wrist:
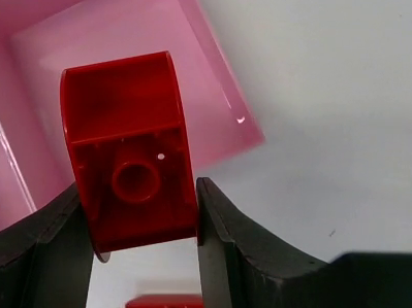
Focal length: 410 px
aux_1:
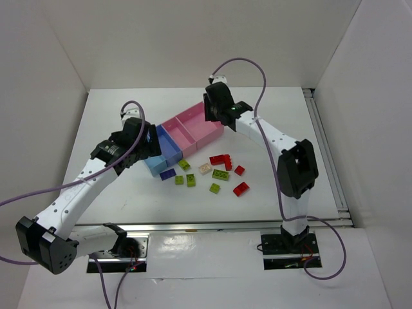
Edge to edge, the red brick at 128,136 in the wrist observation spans 3.4 cm.
